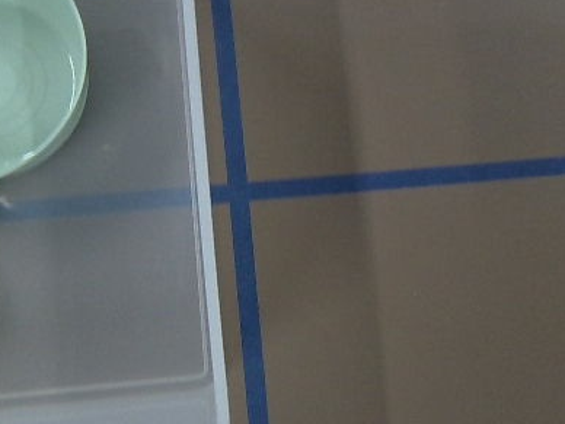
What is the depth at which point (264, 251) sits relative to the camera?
13.63 inches

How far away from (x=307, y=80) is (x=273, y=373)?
0.497 ft

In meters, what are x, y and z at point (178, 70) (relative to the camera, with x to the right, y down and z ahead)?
(-0.053, -0.072, 0.353)

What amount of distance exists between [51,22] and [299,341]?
0.203 m

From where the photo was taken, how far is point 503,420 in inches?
13.39

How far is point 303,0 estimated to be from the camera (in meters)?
0.359

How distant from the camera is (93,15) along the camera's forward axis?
0.355 metres

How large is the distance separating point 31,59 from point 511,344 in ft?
0.933

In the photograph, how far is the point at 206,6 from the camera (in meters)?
0.358

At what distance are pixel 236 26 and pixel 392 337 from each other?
0.180 meters

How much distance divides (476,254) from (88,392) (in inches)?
8.13

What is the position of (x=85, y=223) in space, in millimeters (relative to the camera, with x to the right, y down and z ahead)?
(-97, 6, 345)

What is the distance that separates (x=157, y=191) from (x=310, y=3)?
5.00 inches

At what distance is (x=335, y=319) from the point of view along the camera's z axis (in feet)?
1.127

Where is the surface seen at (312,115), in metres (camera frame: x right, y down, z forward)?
(0.016, -0.050, 0.353)

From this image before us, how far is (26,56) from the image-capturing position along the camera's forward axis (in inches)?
13.83

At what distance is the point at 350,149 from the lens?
13.86 inches

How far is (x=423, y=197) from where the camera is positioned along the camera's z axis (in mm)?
350
